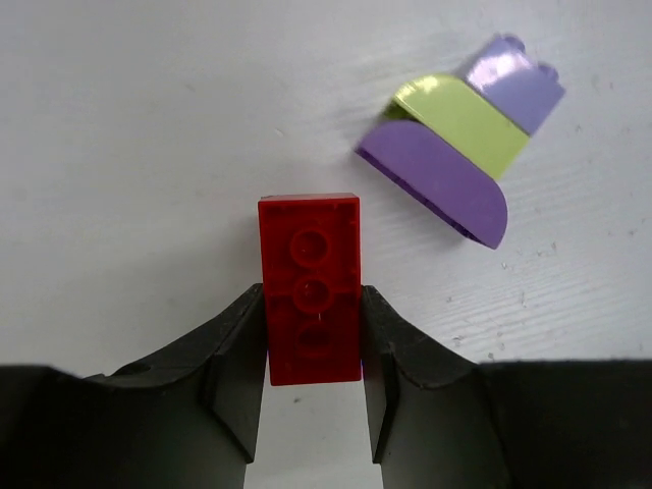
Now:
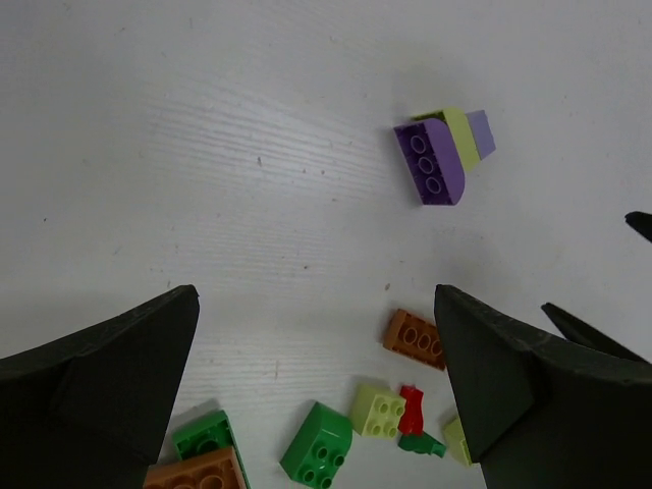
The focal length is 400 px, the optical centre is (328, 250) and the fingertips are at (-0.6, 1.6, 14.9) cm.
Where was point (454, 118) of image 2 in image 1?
[435, 99]
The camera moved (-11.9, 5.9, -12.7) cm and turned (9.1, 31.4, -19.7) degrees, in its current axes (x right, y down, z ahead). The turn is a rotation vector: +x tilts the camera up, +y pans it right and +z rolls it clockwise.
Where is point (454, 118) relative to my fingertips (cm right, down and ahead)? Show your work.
Same point in image 1: (435, 99)
Lens distortion: small
Without the rotation = (435, 99) rotated by (-9.1, -31.4, 19.7) degrees = (246, 175)
Disparity in x = 246 - 454 = -208 px
Pixels from centre = 246 - 328 = -82 px
Depth = (focal length × move right - pixels from centre × move ahead) / disparity = (400 × (-11.9) - (-82) × (-12.7)) / (-208) = (-4760 - 1041.4) / (-208) = -5801.4 / (-208) = 27.9 cm
Right of the camera = (x - centre x) × depth / focal length = (454 - 328) × 27.9 / 400 = 8.8 cm
Down from the camera = (y - centre y) × depth / focal length = (118 - 250) × 27.9 / 400 = -9.2 cm
From the fingertips = (right, down, depth) - fingertips = (8.8, -9.2, 27.9) - (-0.6, 1.6, 14.9) = (9.4, -10.8, 13.0) cm
Is that point where the fingertips would close? no
